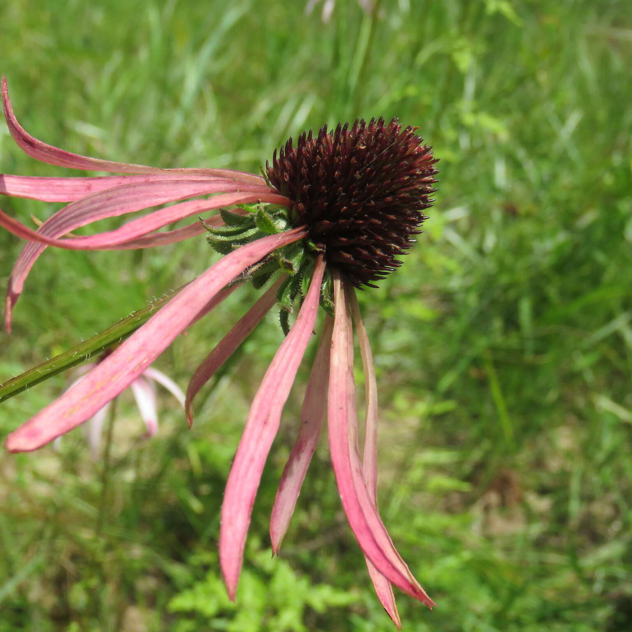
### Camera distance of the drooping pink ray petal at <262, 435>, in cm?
around 15.4 cm

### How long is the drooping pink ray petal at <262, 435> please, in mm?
around 60 mm

